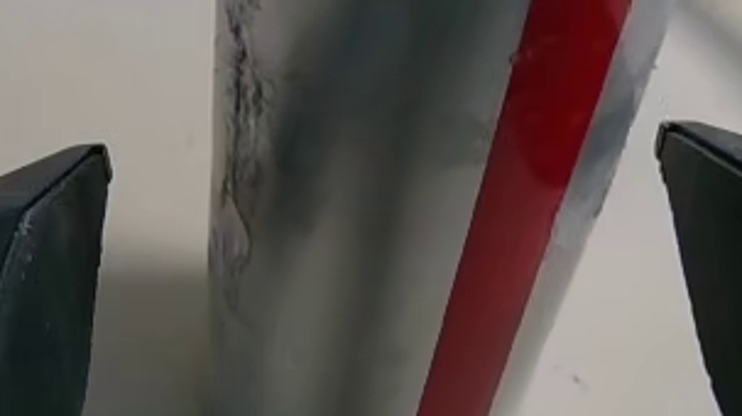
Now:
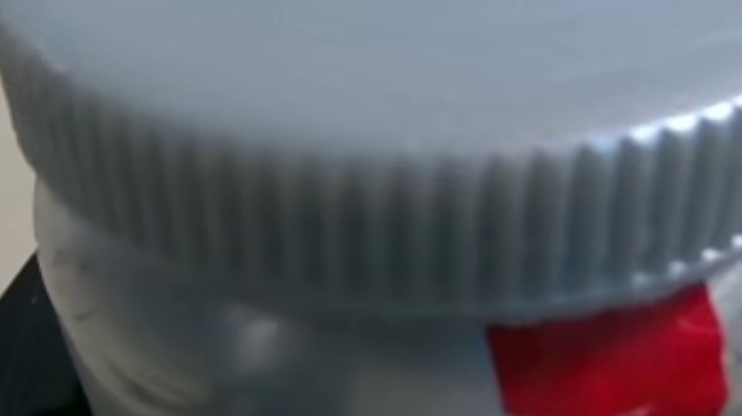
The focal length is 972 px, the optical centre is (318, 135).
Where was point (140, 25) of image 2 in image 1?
moved
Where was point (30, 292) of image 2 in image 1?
on the gripper
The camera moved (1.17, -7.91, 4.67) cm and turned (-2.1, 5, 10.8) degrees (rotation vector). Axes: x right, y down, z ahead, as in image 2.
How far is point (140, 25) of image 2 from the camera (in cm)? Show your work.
In image 1: it moved, so can't triangulate
Estimated depth ≈ 6.1 cm
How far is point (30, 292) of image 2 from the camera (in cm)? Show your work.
In image 1: it moves with the camera, so can't triangulate
Estimated depth ≈ 9.1 cm
